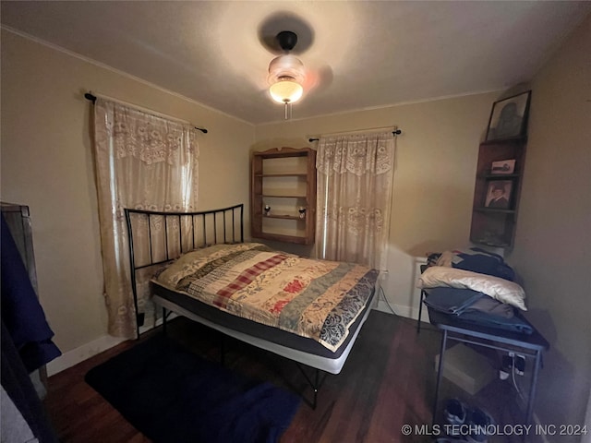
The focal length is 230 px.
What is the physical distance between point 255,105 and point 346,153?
1205 millimetres

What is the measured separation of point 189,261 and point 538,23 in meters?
2.86

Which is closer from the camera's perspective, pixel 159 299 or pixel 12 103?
pixel 12 103

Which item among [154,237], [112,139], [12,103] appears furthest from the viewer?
[154,237]

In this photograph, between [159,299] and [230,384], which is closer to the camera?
[230,384]

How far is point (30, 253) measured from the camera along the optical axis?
1.06m

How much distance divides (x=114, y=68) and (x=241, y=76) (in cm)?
103

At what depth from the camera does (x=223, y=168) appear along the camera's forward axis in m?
2.97

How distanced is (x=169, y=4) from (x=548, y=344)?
2.60 meters

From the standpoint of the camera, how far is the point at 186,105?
2.45 meters

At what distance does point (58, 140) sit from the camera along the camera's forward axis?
1655 millimetres

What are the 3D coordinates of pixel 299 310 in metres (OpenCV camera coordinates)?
(0.03, 0.56, 1.43)

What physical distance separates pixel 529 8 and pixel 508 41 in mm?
303

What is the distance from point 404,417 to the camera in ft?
4.77

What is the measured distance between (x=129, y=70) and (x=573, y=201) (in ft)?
10.3

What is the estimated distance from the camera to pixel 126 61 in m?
1.77

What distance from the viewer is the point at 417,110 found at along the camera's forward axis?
8.03ft

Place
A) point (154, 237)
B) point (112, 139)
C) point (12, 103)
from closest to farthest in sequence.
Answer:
1. point (12, 103)
2. point (112, 139)
3. point (154, 237)

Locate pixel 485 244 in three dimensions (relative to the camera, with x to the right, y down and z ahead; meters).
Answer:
(1.70, 0.20, 2.04)

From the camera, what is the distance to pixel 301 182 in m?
3.16

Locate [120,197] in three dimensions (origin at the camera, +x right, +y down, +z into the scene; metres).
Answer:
(-1.50, -0.20, 1.95)

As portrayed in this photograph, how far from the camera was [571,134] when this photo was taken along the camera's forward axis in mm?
1251

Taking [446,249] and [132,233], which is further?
[446,249]
